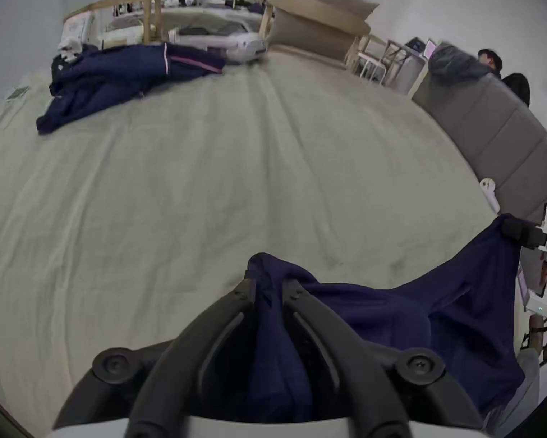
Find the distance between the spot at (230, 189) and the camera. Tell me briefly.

Close to 224 mm.

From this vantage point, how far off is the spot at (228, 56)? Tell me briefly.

Maybe 397 mm.

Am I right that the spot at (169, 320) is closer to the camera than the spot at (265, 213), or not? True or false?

true

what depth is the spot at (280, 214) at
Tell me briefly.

223 mm from the camera.

